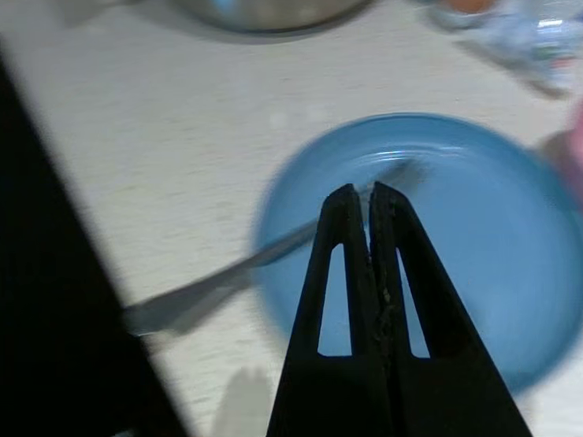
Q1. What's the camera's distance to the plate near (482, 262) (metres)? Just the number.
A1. 0.302

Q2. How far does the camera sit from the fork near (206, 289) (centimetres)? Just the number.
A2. 30.9

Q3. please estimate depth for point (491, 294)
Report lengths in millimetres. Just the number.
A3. 290

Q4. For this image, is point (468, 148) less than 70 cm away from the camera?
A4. yes

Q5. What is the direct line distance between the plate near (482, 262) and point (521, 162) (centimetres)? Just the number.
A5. 7.2

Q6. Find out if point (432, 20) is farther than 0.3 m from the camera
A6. yes

